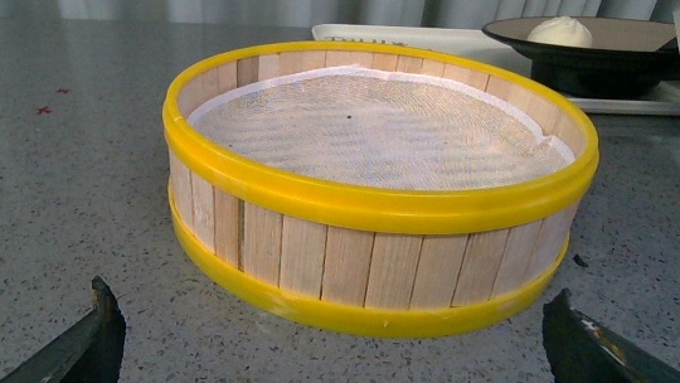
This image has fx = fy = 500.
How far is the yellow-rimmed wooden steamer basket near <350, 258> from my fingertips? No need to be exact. Something like 9 cm.
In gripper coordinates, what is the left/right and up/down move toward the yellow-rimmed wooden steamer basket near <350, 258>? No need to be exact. It's 2 cm to the right and 4 cm down in the gripper's frame.
